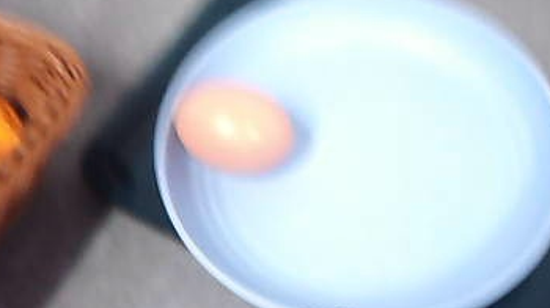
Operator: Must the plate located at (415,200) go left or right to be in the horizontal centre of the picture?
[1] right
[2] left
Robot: [2] left
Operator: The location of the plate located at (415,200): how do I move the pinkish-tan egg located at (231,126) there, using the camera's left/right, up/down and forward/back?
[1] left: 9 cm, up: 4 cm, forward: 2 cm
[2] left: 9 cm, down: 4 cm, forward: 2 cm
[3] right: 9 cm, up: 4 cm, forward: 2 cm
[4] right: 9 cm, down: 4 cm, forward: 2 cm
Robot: [4] right: 9 cm, down: 4 cm, forward: 2 cm
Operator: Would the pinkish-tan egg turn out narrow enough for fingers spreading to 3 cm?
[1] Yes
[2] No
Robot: [2] No
